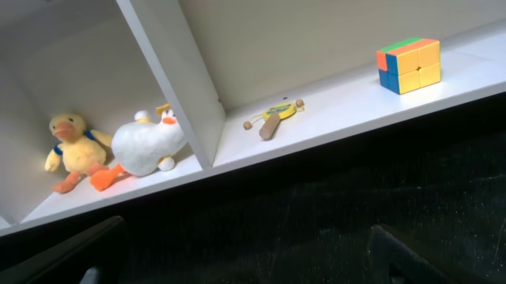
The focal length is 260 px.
**Question:** Quick one: fingertip distance to the small two-by-two puzzle cube at pixel (409, 58)?
A: 42.8 cm
B: 60.3 cm
C: 30.3 cm
**Answer:** C

